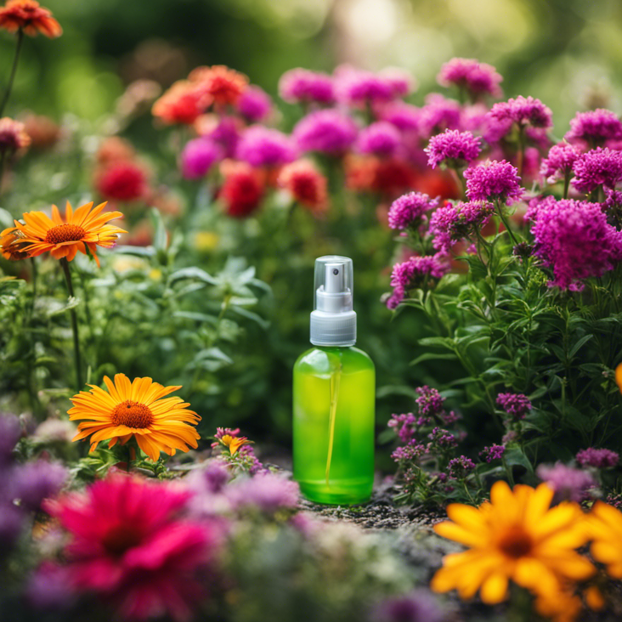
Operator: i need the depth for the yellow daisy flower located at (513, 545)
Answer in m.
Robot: 0.420 m.
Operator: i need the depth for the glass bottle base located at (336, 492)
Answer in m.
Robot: 0.566 m.
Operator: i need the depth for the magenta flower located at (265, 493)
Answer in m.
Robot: 0.429 m.
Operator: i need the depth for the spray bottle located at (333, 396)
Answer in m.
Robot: 0.558 m.
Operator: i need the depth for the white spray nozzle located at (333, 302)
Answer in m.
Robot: 0.549 m.
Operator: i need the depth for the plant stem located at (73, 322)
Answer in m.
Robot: 0.560 m.
